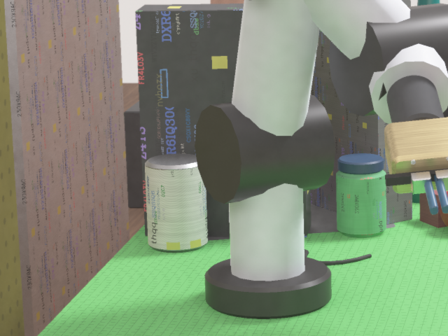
From the camera, how far is the surface at 216,308? Reply in plain English. In this image, the depth of the surface at 216,308 is roughly 1.88 meters.
camera to the jar near 361,195 distance pls
Reply in plain English. The estimated depth of the jar near 361,195 from the camera is 2.14 meters.
Estimate the camera's range to the can near 175,204. Reply in plain English. The can near 175,204 has a depth from the camera of 2.10 meters.
